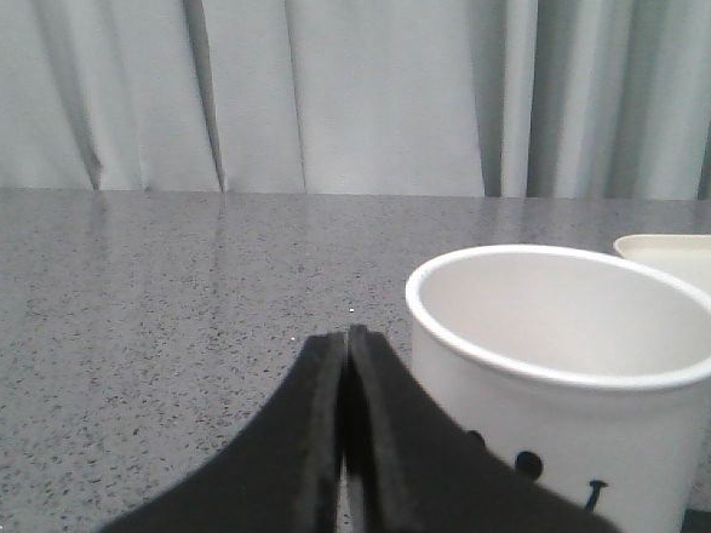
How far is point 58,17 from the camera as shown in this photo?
56.9 cm

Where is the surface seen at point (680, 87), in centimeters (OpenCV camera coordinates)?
(31.3, -17.3, 57.6)

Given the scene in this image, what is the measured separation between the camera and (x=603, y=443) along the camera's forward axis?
0.472ft

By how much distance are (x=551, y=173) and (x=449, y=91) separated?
14.7cm

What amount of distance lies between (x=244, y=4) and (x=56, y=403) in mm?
409

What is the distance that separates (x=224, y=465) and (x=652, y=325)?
0.527 feet

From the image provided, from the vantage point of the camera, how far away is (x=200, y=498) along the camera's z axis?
64 mm

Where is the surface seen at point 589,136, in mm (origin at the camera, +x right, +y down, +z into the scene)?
(238, -133, 608)

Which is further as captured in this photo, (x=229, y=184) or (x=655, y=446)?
(x=229, y=184)

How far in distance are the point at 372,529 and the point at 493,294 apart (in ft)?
0.478

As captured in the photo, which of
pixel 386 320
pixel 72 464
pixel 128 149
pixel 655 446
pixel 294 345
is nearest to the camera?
pixel 655 446

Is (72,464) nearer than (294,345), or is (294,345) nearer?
(72,464)

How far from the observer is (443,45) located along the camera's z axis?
56.0 centimetres

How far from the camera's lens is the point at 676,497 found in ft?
0.527

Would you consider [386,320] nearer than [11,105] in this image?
Yes

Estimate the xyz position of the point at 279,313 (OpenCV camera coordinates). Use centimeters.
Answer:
(-4.7, 2.8, 36.3)

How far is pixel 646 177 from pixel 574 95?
11.9cm

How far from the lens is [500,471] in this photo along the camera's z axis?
7.2 centimetres

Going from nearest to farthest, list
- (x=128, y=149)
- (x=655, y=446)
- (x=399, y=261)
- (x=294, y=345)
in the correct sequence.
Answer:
(x=655, y=446) < (x=294, y=345) < (x=399, y=261) < (x=128, y=149)

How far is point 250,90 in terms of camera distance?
57.6 centimetres

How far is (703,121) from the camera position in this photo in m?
0.589

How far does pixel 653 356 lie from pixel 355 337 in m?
0.116

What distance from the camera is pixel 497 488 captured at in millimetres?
68
